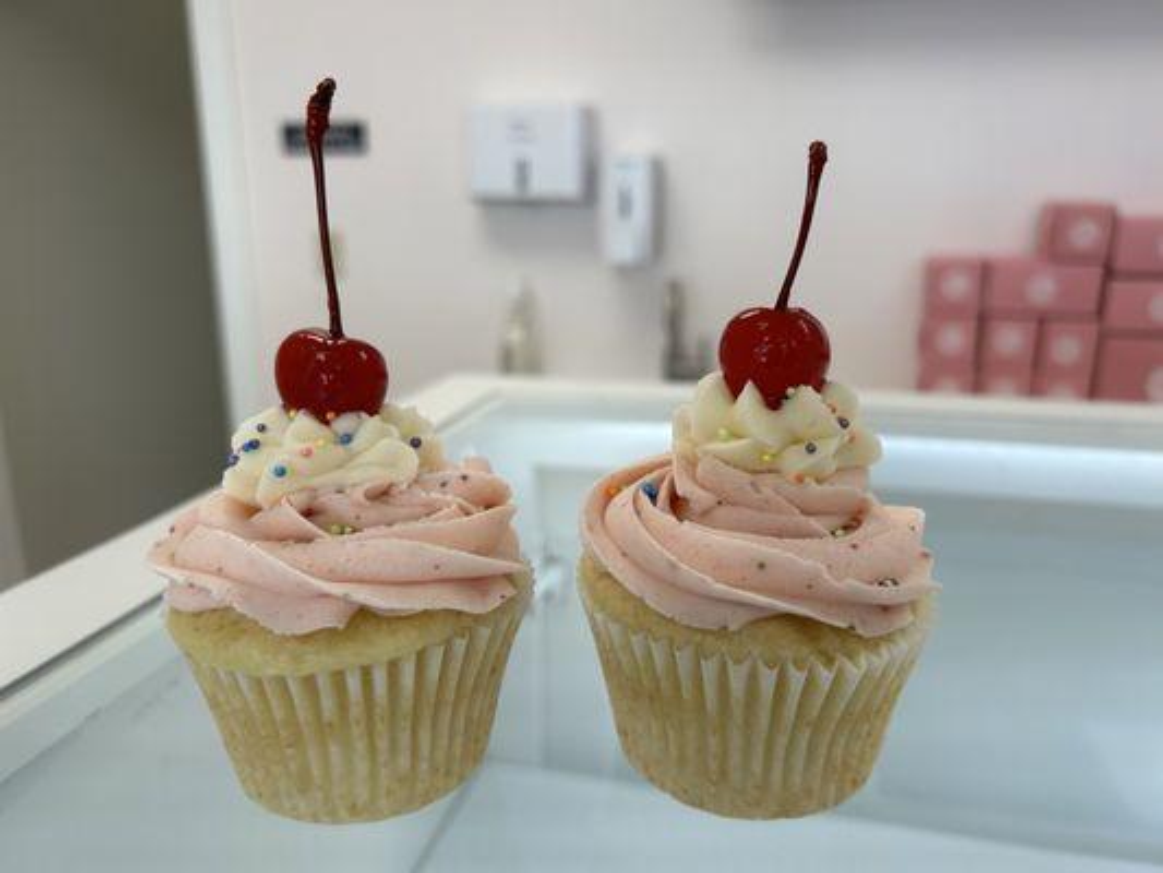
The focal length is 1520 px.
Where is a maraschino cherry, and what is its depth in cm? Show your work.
Pixel: (319, 350)
Endpoints: (319, 84), (332, 415)
Size in the image = sqrt((332 - 319)^2 + (415 - 84)^2) = 331 px
Physical size: about 6.3 cm
Depth = focal length * physical size / size in the image = 1520 * 6.3 / 331 = 28.9 cm
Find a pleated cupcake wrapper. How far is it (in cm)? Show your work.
Pixel: (749, 721)
Endpoints: (614, 708), (880, 734)
Size in the image = sqrt((880 - 614)^2 + (734 - 708)^2) = 267 px
Physical size: about 5.5 cm
Depth = focal length * physical size / size in the image = 1520 * 5.5 / 267 = 31.3 cm
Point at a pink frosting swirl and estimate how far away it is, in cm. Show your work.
Pixel: (345, 568)
Endpoints: (158, 568), (516, 537)
Size in the image = sqrt((516 - 158)^2 + (568 - 537)^2) = 359 px
Physical size: about 6.8 cm
Depth = focal length * physical size / size in the image = 1520 * 6.8 / 359 = 28.8 cm
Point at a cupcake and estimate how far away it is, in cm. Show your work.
Pixel: (345, 586)
Endpoints: (319, 88), (358, 815)
Size in the image = sqrt((358 - 319)^2 + (815 - 88)^2) = 728 px
Physical size: about 14.0 cm
Depth = focal length * physical size / size in the image = 1520 * 14.0 / 728 = 29.2 cm
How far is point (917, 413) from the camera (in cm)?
42.3
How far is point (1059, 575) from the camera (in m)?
0.39
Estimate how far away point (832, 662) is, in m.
0.29
